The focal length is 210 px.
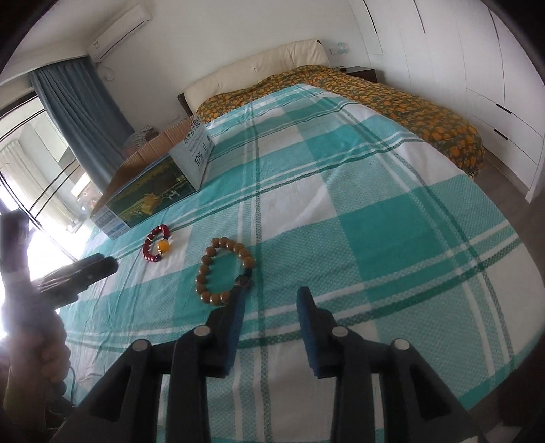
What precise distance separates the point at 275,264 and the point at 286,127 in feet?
0.953

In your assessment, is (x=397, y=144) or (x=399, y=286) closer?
(x=399, y=286)

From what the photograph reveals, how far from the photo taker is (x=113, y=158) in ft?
4.958

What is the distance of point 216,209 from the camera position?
274 millimetres

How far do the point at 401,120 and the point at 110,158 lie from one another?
89.57 inches

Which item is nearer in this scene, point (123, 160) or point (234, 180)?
point (234, 180)

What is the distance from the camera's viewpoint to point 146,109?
1.972 meters

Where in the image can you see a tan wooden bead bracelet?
(223, 271)

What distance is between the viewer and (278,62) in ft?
5.526

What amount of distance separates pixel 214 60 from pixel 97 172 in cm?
173.6

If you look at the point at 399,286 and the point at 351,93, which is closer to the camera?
the point at 399,286

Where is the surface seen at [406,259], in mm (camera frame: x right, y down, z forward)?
(103, 17, 131)

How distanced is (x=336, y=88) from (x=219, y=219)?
1.667 m

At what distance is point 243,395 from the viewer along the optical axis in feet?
0.379

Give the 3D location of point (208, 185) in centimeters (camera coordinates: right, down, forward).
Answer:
(-9.8, -8.3, 32.8)

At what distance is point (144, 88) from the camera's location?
175.5cm

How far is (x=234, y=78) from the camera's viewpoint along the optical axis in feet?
5.824

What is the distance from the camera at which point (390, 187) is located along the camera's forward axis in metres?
0.177
